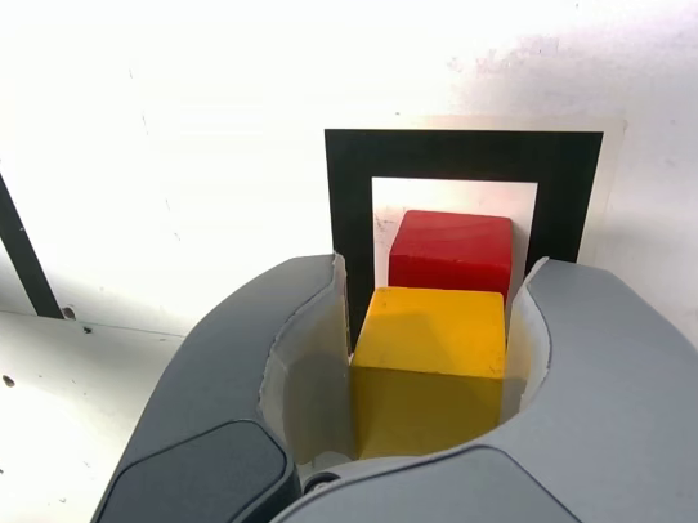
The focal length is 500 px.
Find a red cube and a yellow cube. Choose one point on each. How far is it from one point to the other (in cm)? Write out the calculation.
Red cube: at (441, 250), depth ≈ 16.9 cm
Yellow cube: at (429, 356), depth ≈ 12.5 cm
Gap across the image ≈ 3.3 cm
Depth gap = 16.9 - 12.5 = 4.4 cm
Straight-line distance = sqrt(gap across the image^2 + depth gap^2) = sqrt(3.3^2 + 4.4^2) = 5.5 cm
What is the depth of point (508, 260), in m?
0.162
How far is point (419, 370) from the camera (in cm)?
12.1
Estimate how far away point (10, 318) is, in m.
0.308
